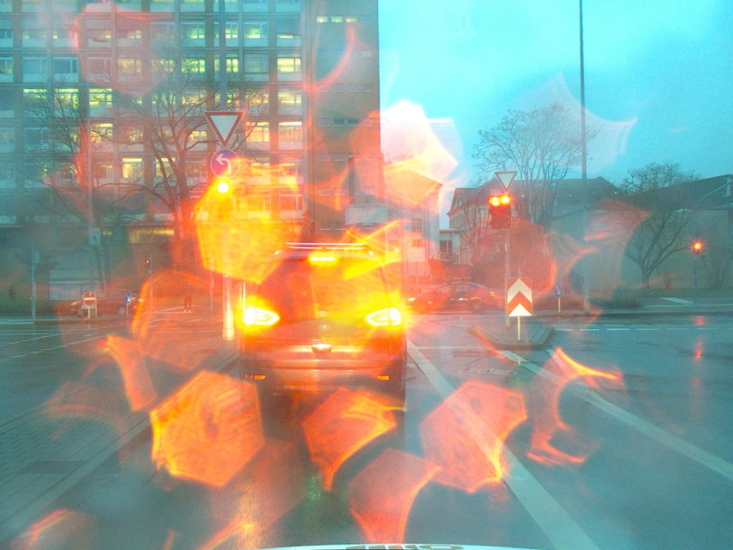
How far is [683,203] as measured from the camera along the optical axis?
43730mm

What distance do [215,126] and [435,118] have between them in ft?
19.0

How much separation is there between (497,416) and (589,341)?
2.36 metres

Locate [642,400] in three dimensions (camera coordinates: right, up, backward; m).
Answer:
(5.38, -2.32, -14.40)

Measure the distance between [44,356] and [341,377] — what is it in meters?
26.4

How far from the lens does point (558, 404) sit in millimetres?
14918

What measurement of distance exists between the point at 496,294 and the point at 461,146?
4.59 metres

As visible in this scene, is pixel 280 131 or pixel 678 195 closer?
pixel 280 131

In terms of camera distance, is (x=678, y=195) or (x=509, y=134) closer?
(x=509, y=134)

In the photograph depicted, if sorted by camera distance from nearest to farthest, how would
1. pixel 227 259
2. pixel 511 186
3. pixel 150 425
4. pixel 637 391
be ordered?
pixel 150 425 → pixel 637 391 → pixel 511 186 → pixel 227 259

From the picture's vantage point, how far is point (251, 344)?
7.52 meters

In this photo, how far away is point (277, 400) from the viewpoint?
7.47 meters

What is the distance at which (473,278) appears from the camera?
15467 millimetres

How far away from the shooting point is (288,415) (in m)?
7.44

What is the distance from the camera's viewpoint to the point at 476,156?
18.3 m

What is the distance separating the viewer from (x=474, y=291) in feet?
50.6

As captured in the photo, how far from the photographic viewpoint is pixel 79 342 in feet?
102

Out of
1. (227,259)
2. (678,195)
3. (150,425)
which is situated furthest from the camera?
(227,259)

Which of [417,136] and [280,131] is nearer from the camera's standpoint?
[280,131]

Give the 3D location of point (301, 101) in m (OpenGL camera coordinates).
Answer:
(-1.37, 3.46, -15.45)

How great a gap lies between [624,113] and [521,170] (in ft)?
8.75

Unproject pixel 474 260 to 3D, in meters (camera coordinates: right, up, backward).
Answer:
(2.26, 0.29, -15.45)

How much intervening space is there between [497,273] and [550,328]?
1.53 metres
